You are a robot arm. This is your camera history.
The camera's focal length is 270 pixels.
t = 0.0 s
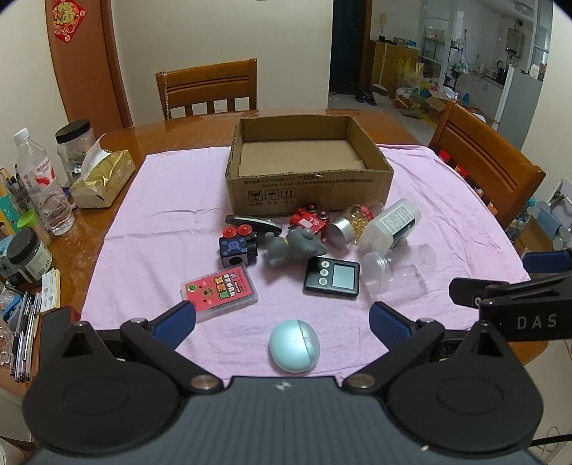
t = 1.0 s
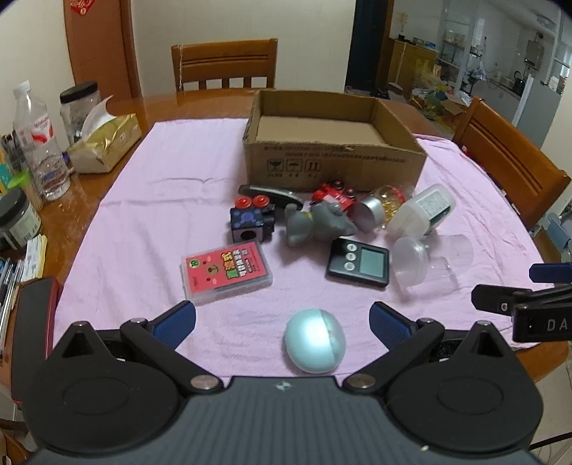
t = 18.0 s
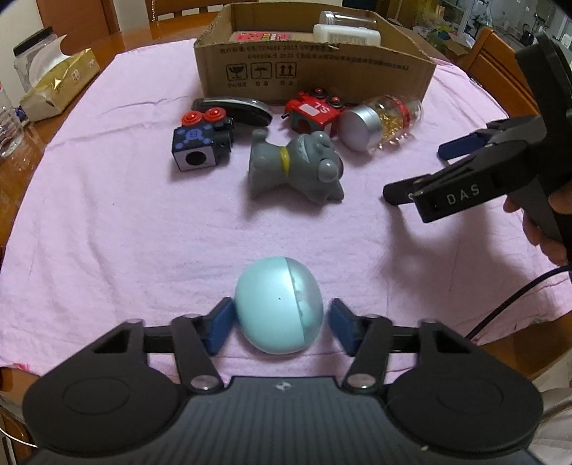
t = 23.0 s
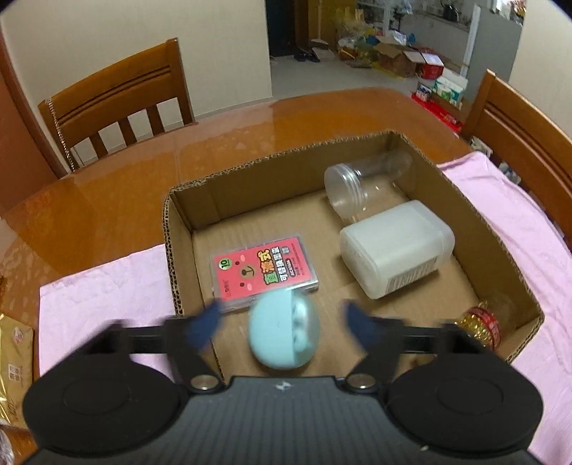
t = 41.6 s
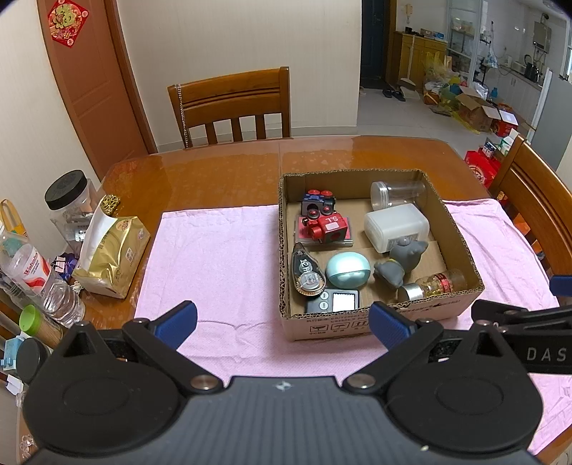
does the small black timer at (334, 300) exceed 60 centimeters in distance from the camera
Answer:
nope
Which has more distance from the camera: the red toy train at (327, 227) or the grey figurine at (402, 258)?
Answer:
the red toy train
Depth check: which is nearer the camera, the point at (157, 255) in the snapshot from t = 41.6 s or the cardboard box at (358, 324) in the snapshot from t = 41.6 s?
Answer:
the cardboard box at (358, 324) in the snapshot from t = 41.6 s
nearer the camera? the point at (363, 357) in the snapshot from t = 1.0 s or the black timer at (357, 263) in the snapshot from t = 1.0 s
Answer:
the point at (363, 357) in the snapshot from t = 1.0 s
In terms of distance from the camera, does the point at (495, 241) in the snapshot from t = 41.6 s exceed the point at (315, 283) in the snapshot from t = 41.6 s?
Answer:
yep
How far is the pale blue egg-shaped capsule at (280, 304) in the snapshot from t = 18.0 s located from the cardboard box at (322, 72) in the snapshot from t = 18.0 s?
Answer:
22.1 centimeters
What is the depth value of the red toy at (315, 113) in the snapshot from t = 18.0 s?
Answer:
21.4 centimeters
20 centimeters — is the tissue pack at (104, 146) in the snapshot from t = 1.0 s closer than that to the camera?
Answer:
nope
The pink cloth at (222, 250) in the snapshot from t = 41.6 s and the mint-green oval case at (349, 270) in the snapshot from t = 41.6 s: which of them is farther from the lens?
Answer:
the pink cloth
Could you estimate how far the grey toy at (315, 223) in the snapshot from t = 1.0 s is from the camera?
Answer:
27.3 centimeters
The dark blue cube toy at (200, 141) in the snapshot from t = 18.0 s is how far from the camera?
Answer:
19.2 centimeters
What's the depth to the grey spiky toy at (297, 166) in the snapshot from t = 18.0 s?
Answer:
17.5 centimeters
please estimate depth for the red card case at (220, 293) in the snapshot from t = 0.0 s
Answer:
30.8 centimeters
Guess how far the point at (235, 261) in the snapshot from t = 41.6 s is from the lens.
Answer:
39.9 centimeters
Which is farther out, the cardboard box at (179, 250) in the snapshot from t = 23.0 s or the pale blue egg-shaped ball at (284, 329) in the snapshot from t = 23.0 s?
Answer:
the cardboard box
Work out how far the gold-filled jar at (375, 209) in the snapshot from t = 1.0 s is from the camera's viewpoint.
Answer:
29.1 centimeters
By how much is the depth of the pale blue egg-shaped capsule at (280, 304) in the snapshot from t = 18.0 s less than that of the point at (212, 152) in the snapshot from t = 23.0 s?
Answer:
22.8 centimeters
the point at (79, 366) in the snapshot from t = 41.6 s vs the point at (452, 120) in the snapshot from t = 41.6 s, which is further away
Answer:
the point at (452, 120) in the snapshot from t = 41.6 s
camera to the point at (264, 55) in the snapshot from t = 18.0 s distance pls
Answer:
20.4 centimeters
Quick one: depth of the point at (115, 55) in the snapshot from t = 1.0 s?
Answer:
134.1 centimeters
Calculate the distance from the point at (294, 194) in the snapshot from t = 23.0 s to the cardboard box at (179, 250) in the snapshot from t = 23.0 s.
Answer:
13.7 centimeters
